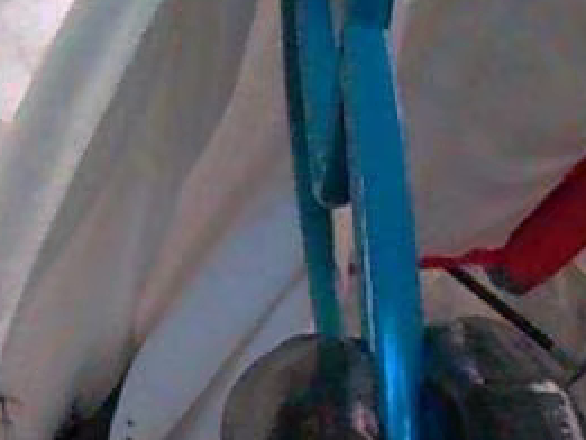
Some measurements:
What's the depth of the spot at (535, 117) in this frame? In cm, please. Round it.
66 cm
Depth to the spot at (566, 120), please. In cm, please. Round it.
68 cm
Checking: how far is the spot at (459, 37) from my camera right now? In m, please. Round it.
0.58 m
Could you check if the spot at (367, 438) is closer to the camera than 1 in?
no
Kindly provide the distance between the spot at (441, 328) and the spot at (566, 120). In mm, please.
629 mm
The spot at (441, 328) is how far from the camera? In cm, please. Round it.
9 cm
